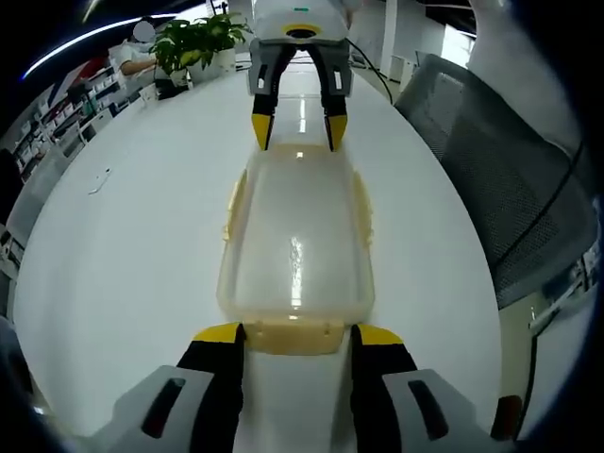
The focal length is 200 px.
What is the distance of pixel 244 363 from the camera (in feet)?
0.363

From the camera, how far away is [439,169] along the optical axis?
22.0 cm

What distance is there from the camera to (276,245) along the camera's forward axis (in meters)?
0.158

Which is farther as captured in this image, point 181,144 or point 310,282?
point 181,144

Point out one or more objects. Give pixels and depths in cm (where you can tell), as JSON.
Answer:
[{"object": "green leafy plant", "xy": [193, 40]}, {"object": "grey mesh chair", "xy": [510, 179]}, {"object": "white round tabletop", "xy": [132, 245], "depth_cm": 15.9}, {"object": "pale yellow end latch", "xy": [294, 335], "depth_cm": 11.0}]

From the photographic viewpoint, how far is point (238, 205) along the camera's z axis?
17.9cm

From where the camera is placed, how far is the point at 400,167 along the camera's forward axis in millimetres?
214

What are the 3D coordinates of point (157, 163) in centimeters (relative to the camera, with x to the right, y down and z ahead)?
(-21.5, -10.6, 23.3)

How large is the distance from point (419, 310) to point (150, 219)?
0.274m

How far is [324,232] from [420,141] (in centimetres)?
25.3

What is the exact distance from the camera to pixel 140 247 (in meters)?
0.158

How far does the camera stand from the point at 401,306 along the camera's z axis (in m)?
0.130

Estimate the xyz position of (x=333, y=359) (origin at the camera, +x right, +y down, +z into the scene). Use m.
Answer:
(0.023, 0.083, 0.112)

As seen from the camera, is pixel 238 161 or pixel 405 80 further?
pixel 405 80

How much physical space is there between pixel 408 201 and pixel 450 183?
0.325 ft

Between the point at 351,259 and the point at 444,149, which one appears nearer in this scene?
the point at 351,259

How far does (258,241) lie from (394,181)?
0.525 feet

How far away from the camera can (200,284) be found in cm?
14.1
